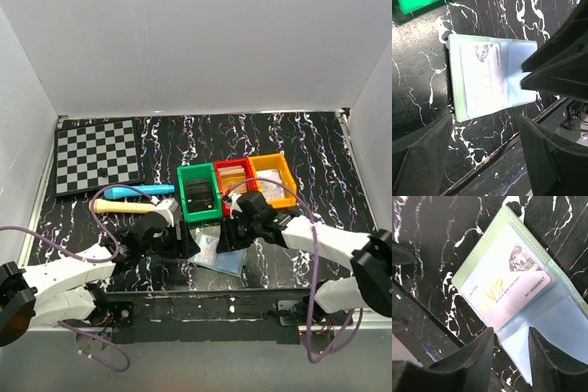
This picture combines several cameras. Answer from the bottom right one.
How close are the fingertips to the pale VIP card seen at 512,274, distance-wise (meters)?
About 0.053 m from the pale VIP card seen at 512,274.
